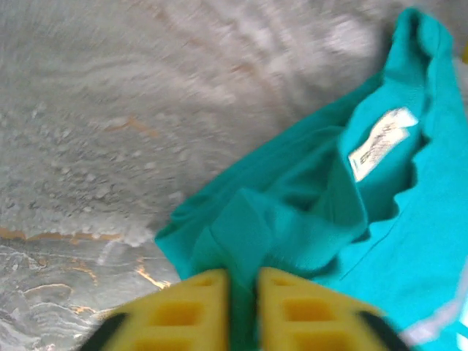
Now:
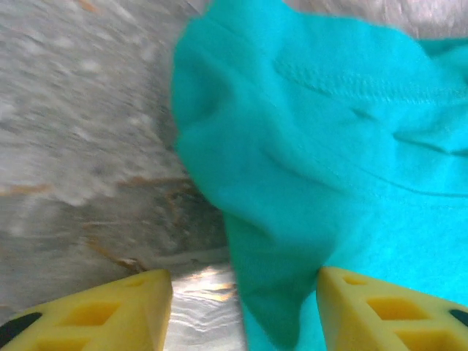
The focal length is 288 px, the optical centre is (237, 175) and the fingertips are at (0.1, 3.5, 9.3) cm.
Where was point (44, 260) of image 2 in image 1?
[114, 280]
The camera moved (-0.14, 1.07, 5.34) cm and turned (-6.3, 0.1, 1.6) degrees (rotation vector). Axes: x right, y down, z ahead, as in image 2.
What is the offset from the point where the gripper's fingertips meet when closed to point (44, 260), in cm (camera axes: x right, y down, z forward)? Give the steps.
In image 1: (114, 280)
Lens distortion: small
Without the rotation = (114, 280) rotated by (6.3, -0.1, -1.6) degrees = (120, 249)
Parallax in x = 120 - 44 = 76 px
Pixels from centre = 120 - 237 = -117 px
Depth = (focal length * move right - pixels from centre * move ahead) / parallax = (288 * (-0.14) - (-117) * 5.34) / 76 = (-40.32 - (-624.78)) / 76 = 584.46 / 76 = 7.7 cm
Right of the camera = (x - centre x) * depth / focal length = (44 - 237) * 7.7 / 288 = -5.2 cm
Down from the camera = (y - centre y) * depth / focal length = (260 - 175) * 7.7 / 288 = 2.3 cm
From the fingertips = (right, down, depth) - fingertips = (-5.2, 2.3, 7.7) - (0.1, 3.5, 9.3) = (-5.3, -1.2, -1.6) cm
If I closed now, would that point be between the fingertips? no
